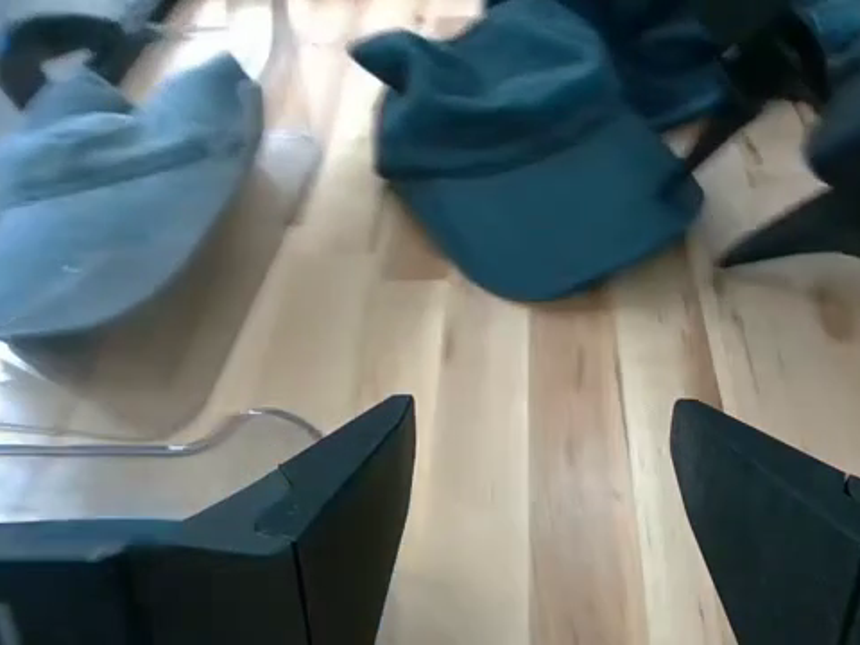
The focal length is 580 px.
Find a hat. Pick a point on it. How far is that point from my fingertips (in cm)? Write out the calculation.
Where the fingertips would meet: pixel (555, 429), depth ≈ 11.0 cm
Hat: pixel (540, 180), depth ≈ 30.5 cm
Ahead = object depth - fingertip depth = 30.5 - 11.0 = 19.5 cm
Right of the fingertips ≈ 1.0 cm
Down from the fingertips ≈ -9.7 cm
Total distance = √(ahead² + right² + down²) = √(19.5² + 1.0² + (-9.7)²) = 21.8 cm
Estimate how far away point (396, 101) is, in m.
0.316
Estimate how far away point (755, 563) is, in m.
0.080
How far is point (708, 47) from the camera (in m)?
0.384
